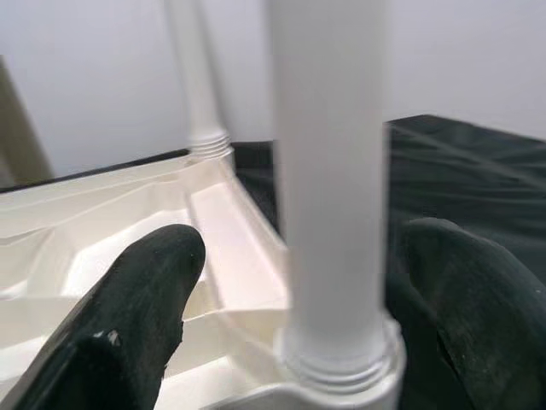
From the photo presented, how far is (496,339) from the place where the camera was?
2.50 inches

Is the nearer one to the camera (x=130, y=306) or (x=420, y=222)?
(x=130, y=306)

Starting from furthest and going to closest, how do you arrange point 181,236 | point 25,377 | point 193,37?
point 193,37, point 181,236, point 25,377

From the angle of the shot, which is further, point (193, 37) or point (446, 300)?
point (193, 37)

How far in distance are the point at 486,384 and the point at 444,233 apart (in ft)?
0.105

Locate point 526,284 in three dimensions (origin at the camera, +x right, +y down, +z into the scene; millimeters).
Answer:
(46, 15, 63)

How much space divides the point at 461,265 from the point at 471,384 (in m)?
0.024

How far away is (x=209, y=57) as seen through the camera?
497mm

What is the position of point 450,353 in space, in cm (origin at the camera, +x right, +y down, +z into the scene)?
(3.9, 3.4, 7.6)

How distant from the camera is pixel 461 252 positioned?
0.075 metres

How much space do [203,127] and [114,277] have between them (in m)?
0.469

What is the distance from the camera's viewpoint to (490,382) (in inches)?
2.59

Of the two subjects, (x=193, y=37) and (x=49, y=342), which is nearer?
(x=49, y=342)

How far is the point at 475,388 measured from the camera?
0.227 feet

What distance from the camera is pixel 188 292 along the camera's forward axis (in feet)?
0.301

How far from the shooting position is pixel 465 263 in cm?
7.3

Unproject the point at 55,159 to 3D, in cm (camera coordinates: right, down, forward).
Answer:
(-32.9, -6.1, 51.6)

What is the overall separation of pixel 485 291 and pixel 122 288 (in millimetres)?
70

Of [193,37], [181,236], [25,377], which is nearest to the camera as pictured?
[25,377]

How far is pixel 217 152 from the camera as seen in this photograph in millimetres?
519

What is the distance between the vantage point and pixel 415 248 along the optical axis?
0.301 feet

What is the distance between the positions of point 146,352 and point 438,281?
0.065 meters
